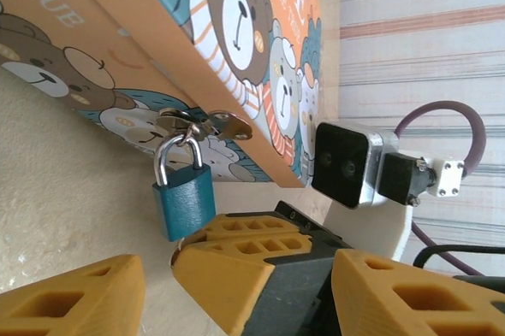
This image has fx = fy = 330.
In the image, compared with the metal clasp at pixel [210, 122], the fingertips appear lower.
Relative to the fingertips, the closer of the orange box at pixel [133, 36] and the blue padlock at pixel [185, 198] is the blue padlock.
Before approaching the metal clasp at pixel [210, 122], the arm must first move 0 in left and 1 in up.
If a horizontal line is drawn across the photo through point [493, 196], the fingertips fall below it.
